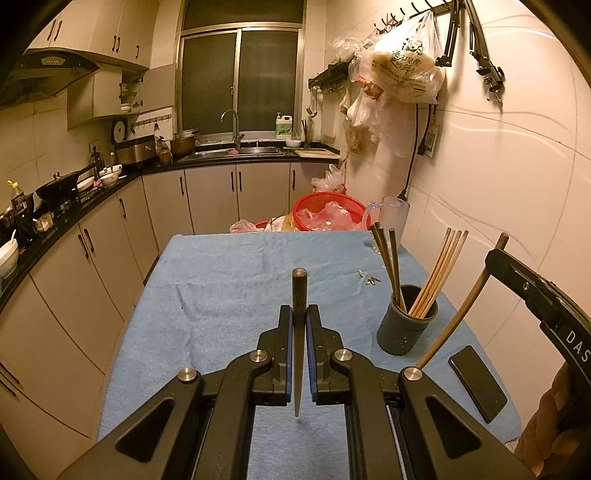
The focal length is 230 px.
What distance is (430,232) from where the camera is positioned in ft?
2.163

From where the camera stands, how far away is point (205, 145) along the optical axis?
69.06 inches

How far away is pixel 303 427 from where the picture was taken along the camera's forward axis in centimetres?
23.9

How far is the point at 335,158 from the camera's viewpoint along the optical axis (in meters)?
1.416

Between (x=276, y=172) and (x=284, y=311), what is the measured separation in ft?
4.885

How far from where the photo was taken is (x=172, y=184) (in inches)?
55.10

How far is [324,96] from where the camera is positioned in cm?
151.2

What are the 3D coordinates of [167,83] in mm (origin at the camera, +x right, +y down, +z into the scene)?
(-1124, -1506, 1353)

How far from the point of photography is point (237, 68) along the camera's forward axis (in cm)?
147.8

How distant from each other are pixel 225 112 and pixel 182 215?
3.202 ft

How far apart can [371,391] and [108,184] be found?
5.048 feet

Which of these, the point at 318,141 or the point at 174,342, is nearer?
the point at 174,342

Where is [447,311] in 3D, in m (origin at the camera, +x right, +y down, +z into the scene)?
(0.353, 0.134, 0.423)

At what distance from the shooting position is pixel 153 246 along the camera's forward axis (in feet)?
5.201

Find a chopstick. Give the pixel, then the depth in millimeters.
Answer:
(299, 332), 117 millimeters

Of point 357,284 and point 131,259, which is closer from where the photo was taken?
point 357,284

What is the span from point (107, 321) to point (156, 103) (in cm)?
182.1
